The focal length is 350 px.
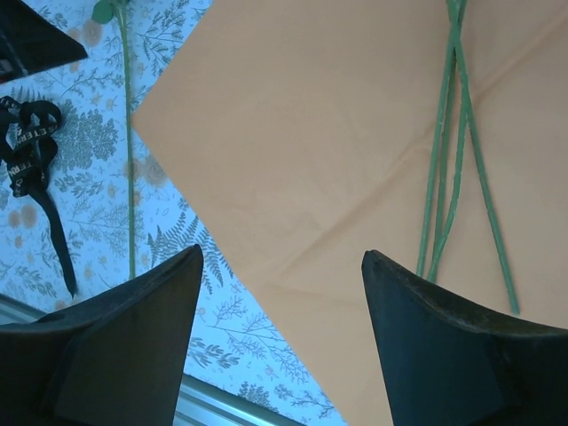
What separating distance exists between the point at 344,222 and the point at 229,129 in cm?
16.8

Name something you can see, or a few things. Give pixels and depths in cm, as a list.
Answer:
- black ribbon (31,146): 52.0 cm

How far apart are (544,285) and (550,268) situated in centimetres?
1.5

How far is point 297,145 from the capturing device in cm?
36.4

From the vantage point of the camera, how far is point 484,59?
29.1 centimetres

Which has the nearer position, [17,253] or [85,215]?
[85,215]

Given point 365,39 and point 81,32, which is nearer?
point 365,39

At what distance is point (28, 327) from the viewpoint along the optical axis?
0.062 metres

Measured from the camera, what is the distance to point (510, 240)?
291 mm

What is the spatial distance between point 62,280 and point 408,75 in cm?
55.6

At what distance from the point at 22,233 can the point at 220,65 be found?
44.8 centimetres

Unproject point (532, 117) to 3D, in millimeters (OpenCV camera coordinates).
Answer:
(200, -76, 280)

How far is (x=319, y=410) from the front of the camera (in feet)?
1.215

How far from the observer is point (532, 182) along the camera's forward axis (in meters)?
0.282

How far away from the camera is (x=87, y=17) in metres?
0.480

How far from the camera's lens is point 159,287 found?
0.327ft

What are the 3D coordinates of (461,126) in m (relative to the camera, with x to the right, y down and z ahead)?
(0.153, -0.074, 0.300)

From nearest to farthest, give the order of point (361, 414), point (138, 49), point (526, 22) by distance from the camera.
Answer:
point (526, 22), point (361, 414), point (138, 49)
